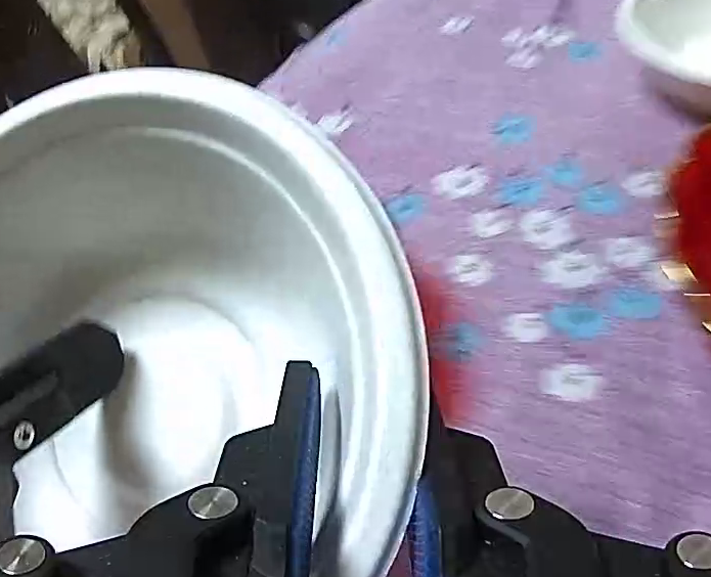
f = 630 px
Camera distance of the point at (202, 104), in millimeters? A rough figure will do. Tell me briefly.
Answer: The camera is 119 millimeters from the point at (202, 104).
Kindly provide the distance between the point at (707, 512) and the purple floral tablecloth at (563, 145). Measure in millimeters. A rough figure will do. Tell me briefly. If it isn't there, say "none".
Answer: Just about 208 millimeters.
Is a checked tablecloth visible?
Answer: no
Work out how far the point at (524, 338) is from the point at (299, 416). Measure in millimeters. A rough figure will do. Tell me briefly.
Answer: Around 180 millimeters.
